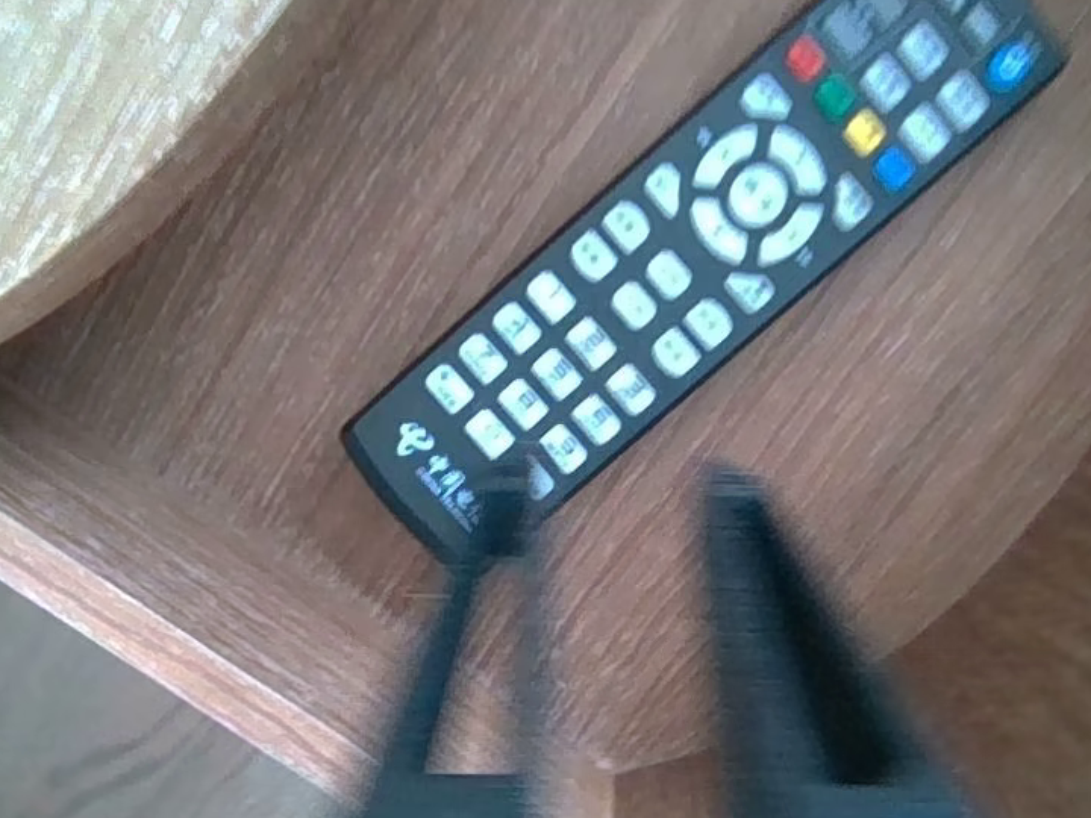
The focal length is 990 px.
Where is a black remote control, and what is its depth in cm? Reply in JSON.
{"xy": [691, 241], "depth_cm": 23.7}
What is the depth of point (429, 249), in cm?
25.8
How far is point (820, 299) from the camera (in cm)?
25.5
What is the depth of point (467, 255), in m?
0.258
